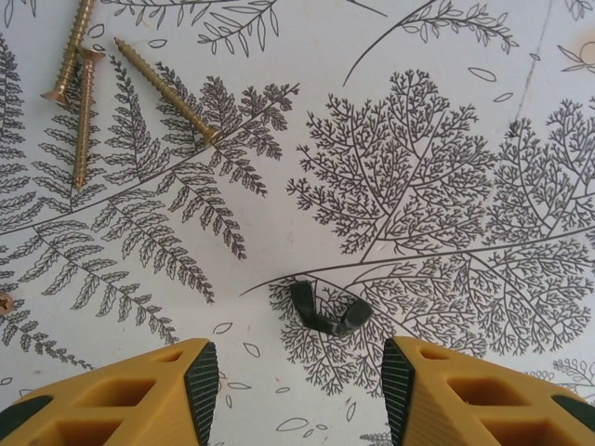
Reading the photo right to left like a line of Arabic text, do you come to the nearby brass screws near <167, 90> before or after the photo's centre? after
Asked which side of the black wing nut near <305, 304> the nearby brass screws near <167, 90> is on, which answer would be a lie, left or right? right
In a Cartesian frame with y pointing up over the image, would subtracting the y of the nearby brass screws near <167, 90> from the y of the black wing nut near <305, 304> give a negative or positive number? negative
